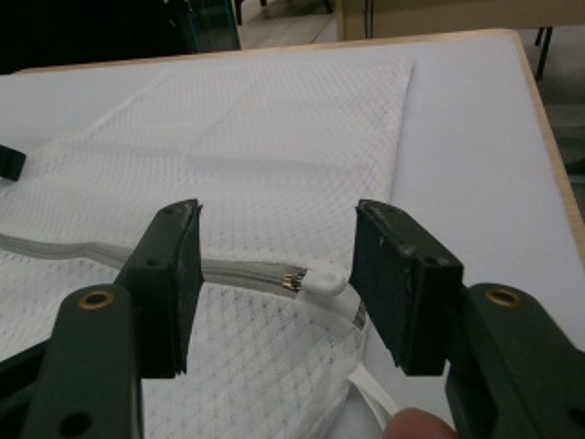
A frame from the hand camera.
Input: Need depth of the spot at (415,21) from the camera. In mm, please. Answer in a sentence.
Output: In camera coordinates, the spot at (415,21) has a depth of 1029 millimeters.
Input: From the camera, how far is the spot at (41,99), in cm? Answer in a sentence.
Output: From the viewpoint of this photo, the spot at (41,99) is 48.6 centimeters away.
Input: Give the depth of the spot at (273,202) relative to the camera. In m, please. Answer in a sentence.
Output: Looking through the camera, the spot at (273,202) is about 0.242 meters away.
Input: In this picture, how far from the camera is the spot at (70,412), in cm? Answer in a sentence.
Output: The spot at (70,412) has a depth from the camera of 4.5 centimeters.
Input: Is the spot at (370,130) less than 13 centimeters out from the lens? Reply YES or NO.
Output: NO
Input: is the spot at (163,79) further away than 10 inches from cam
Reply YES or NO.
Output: YES
